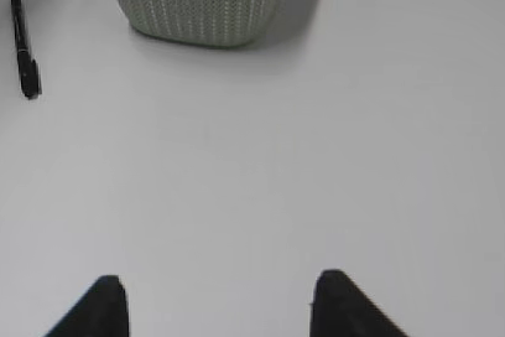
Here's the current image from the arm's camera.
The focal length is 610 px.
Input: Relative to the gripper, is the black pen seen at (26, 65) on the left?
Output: yes
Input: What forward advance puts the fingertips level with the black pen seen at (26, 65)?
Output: Projected onto the approach axis, the distance from the fingertips to the black pen seen at (26, 65) comes to 39.3 centimetres.
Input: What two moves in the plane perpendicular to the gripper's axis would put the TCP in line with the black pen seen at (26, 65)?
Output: In the gripper's own frame, pointing the fingers straight at the black pen seen at (26, 65) calls for a shift of 15.1 centimetres left and 3.8 centimetres down.
